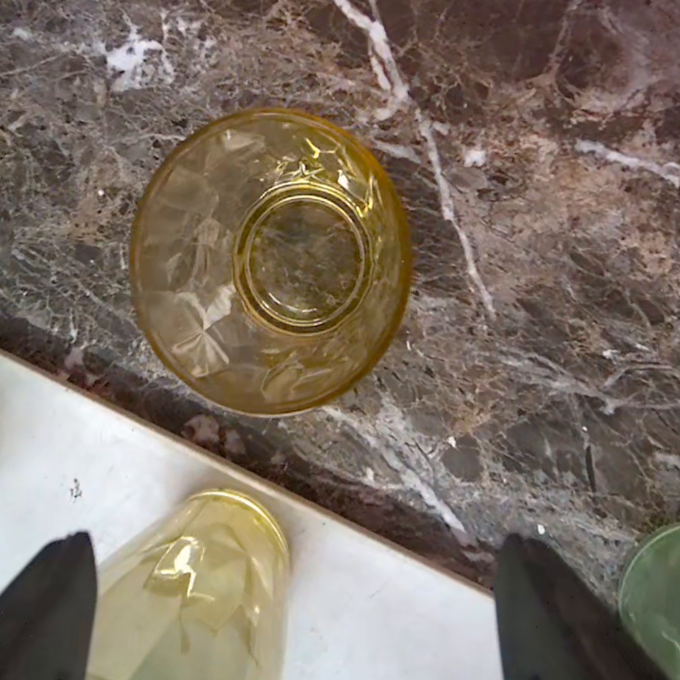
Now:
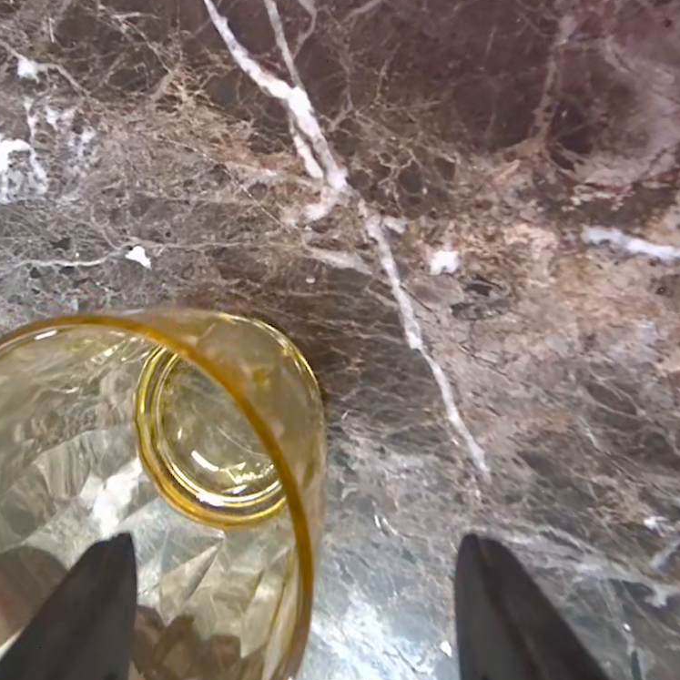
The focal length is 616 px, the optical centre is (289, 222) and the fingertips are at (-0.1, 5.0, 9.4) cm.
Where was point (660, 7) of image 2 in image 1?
out of view
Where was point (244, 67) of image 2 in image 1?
[337, 3]
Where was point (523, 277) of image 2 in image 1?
[531, 173]
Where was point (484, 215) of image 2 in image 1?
[507, 126]
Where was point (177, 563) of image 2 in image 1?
[255, 370]
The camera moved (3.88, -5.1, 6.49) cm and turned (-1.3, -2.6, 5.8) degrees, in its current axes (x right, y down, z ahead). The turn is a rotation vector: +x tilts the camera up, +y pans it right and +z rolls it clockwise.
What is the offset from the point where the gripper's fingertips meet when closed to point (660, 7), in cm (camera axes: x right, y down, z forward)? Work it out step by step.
Same point in image 1: out of view, so can't triangulate
Estimated depth ≈ 17.8 cm
Right of the camera ≈ 10.8 cm
Down from the camera ≈ -5.9 cm
Offset = (right, down, depth) - fingertips = (10.8, -5.9, 17.8) - (-0.1, 5.0, 9.4) = (10.9, -10.9, 8.4) cm
Would the fingertips close on that exact spot? no
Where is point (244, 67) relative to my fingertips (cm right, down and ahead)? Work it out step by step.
Same point in image 1: (337, 3)
Lens distortion: small
Without the rotation = (337, 3) rotated by (1.3, 2.6, -5.8) degrees = (342, -19)
Parallax in x = 342 - 244 = 98 px
Pixels from centre = 342 - 289 = 53 px
Depth = (focal length × move right - pixels from centre × move ahead) / parallax = (616 × 3.88 - 53 × 6.49) / 98 = (2390.08 - 343.97) / 98 = 2046.11 / 98 = 20.9 cm
Right of the camera ≈ -1.5 cm
Down from the camera ≈ -4.9 cm
Offset = (right, down, depth) - fingertips = (-1.5, -4.9, 20.9) - (-0.1, 5.0, 9.4) = (-1.4, -9.9, 11.5) cm
Would the fingertips close on that exact spot? no
